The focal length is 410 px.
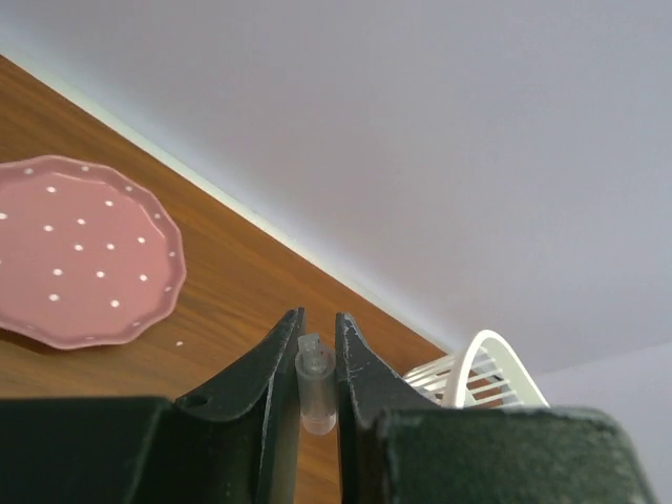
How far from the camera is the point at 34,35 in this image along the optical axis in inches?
17.18

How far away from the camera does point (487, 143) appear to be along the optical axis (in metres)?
0.48

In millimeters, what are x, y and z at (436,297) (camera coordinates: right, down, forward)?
(166, 75, 726)

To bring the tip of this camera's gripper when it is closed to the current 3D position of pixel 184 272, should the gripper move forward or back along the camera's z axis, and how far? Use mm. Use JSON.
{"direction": "forward", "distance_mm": 295}

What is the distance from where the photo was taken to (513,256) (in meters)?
0.63

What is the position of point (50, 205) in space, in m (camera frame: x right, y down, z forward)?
(-0.280, -0.048, 0.388)

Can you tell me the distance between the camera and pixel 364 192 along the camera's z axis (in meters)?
0.56

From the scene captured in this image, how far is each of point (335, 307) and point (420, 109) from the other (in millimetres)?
315

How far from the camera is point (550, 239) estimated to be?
592 mm

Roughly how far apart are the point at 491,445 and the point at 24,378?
409 mm

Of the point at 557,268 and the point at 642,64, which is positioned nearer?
the point at 642,64

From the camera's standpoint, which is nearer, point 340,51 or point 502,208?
point 340,51

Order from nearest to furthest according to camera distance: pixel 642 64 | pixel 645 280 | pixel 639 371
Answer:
pixel 642 64, pixel 645 280, pixel 639 371

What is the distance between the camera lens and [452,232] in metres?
0.60

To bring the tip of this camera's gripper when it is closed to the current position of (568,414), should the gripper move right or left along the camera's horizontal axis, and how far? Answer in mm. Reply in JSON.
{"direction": "right", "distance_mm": 27}

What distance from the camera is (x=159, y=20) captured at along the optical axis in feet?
1.35

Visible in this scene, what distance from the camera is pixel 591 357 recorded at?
2.739 feet

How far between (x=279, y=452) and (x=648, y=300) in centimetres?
79.4

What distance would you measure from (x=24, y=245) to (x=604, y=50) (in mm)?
569

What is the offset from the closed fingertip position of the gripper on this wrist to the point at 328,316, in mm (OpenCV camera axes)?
(-14, 67, 463)

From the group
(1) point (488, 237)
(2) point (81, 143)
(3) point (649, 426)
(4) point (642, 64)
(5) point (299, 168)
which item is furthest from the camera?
(3) point (649, 426)

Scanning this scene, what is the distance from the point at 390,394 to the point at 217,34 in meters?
0.44

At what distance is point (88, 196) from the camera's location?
416 millimetres

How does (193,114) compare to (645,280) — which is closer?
(193,114)

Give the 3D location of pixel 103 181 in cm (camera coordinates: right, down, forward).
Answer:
(-25.4, -7.9, 43.0)

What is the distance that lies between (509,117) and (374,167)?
168mm

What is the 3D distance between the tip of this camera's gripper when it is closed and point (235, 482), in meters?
0.09
